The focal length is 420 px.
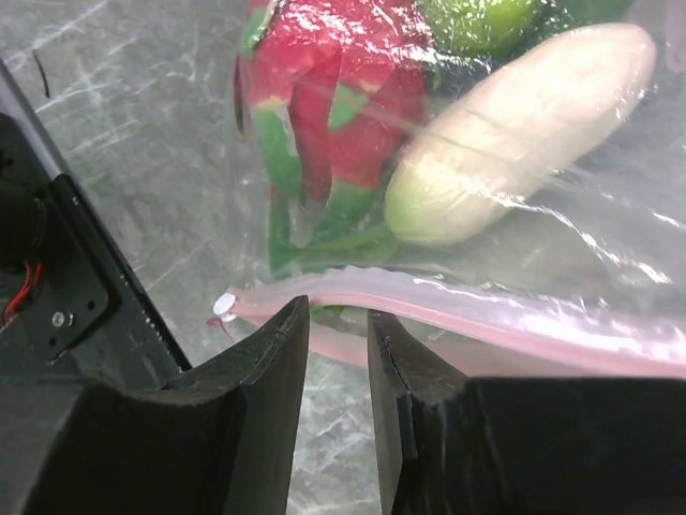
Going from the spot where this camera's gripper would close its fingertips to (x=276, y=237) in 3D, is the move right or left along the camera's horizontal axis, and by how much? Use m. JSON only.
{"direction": "left", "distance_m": 0.039}

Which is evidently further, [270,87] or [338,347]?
[338,347]

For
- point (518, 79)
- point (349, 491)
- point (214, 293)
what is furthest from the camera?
point (214, 293)

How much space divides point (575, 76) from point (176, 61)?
26.5cm

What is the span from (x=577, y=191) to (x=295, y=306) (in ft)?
0.547

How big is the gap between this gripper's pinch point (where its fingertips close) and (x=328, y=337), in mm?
100

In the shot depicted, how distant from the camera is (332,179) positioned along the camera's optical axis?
0.654 ft

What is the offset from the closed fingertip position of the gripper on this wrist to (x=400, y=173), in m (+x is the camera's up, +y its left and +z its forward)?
(0.055, -0.027, 0.041)

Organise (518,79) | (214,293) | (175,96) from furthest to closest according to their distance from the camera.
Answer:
(175,96) > (214,293) > (518,79)

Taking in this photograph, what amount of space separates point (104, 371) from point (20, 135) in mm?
204

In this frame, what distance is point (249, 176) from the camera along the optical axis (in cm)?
27.7

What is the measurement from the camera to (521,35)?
193 mm

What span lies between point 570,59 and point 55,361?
0.359 m

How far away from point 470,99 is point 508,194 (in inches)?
1.78

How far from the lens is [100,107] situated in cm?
31.9

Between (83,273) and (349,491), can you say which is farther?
(83,273)

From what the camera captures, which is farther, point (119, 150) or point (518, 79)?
point (119, 150)

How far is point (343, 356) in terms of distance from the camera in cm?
24.3

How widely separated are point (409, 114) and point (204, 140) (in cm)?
16.5

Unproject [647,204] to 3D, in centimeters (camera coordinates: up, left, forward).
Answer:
(2.6, -15.1, 21.2)

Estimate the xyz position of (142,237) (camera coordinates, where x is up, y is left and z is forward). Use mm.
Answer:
(12, 147, 294)

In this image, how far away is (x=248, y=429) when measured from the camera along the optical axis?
68 millimetres

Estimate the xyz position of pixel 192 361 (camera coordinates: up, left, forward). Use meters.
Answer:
(-0.068, 0.103, 0.272)

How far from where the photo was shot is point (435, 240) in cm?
20.4

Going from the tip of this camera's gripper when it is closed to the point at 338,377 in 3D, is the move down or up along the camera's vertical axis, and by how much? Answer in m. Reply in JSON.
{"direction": "down", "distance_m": 0.053}

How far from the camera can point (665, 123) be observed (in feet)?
0.703

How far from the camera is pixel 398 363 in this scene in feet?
0.288
